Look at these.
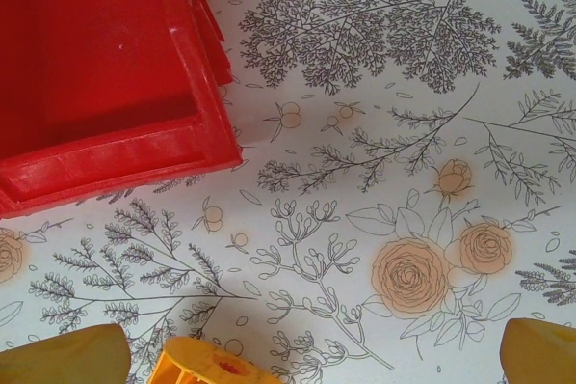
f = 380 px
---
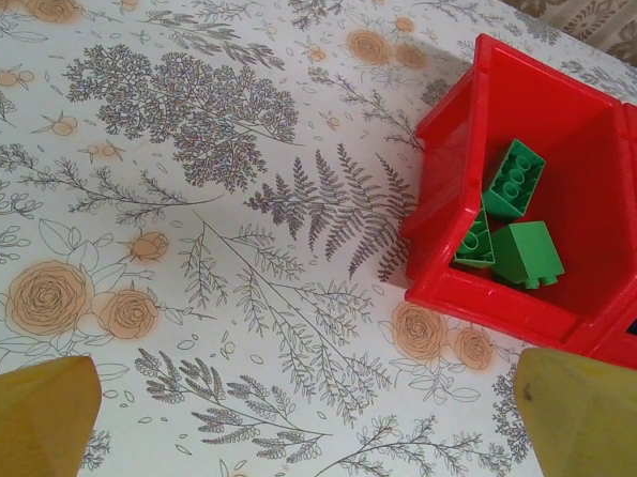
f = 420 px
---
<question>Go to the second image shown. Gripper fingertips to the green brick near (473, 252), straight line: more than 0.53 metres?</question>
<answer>no</answer>
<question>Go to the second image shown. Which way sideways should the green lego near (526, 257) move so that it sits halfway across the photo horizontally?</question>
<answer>left</answer>
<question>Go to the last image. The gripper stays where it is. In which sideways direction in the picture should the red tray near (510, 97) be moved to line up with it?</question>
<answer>left</answer>
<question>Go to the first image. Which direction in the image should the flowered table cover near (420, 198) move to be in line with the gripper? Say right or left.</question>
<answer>left</answer>
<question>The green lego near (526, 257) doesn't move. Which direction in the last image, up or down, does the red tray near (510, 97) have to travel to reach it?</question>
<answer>down</answer>
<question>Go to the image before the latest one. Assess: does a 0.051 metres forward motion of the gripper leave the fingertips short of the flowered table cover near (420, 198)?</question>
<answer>yes</answer>
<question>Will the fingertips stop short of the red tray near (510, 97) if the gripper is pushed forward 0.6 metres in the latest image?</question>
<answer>no</answer>
